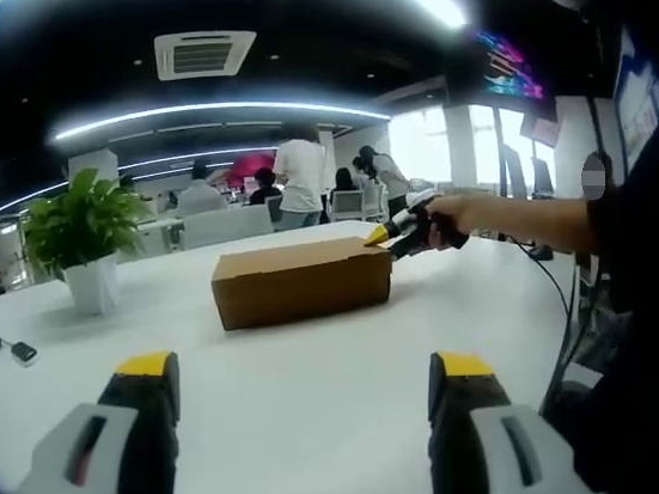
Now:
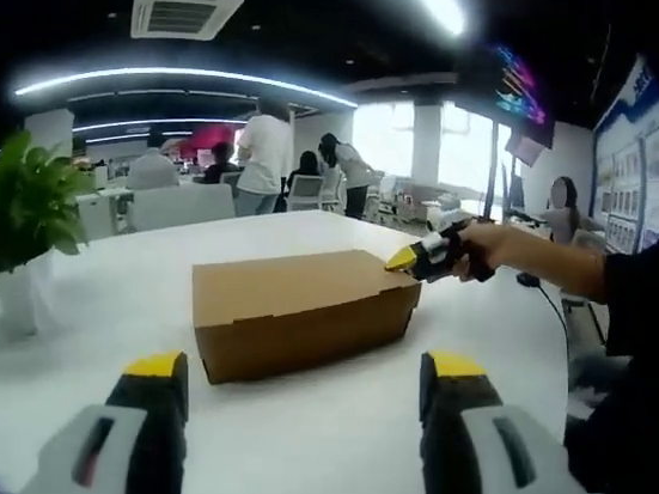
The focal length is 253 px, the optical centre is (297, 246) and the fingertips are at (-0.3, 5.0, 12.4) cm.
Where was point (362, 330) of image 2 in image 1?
[344, 290]
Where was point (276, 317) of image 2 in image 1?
[267, 273]
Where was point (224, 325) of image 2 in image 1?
[229, 279]
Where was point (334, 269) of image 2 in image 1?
[325, 248]
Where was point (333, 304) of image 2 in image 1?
[313, 264]
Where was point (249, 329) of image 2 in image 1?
[251, 283]
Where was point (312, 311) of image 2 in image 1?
[297, 269]
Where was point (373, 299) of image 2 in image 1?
[345, 263]
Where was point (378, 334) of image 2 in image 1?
[364, 294]
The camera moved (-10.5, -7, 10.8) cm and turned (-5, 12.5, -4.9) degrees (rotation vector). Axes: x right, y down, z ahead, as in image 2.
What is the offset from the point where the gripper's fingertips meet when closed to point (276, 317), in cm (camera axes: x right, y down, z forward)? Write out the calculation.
Same point in image 1: (267, 273)
Lens distortion: small
Without the rotation = (267, 273) rotated by (5, -12.5, 4.9) degrees = (208, 246)
Parallax in y = 246 - 317 = -71 px
Pixels from centre = 246 - 246 = 0 px
Depth = (focal length * move down - pixels from centre * move ahead) / parallax = (253 * (-7) - 0 * 10.8) / (-71) = (-1771 - 0) / (-71) = -1771 / (-71) = 24.9 cm
Right of the camera ~ -2.1 cm
Down from the camera ~ 7.2 cm
From the fingertips = (right, down, depth) - fingertips = (-2.1, 7.2, 24.9) - (-0.3, 5.0, 12.4) = (-1.8, 2.2, 12.5) cm
Between the fingers? no
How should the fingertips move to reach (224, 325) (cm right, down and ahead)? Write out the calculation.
Same point in image 1: (229, 279)
Lens distortion: small
Without the rotation = (229, 279) rotated by (5, -12.5, 4.9) degrees = (164, 250)
Parallax in y = 250 - 325 = -75 px
Pixels from centre = 250 - 246 = 4 px
Depth = (focal length * move down - pixels from centre * move ahead) / parallax = (253 * (-7) - 4 * 10.8) / (-75) = (-1771 - 43.2) / (-75) = -1814.2 / (-75) = 24.2 cm
Right of the camera ~ -7.5 cm
Down from the camera ~ 8.1 cm
From the fingertips = (right, down, depth) - fingertips = (-7.5, 8.1, 24.2) - (-0.3, 5.0, 12.4) = (-7.2, 3.1, 11.8) cm
Between the fingers? no
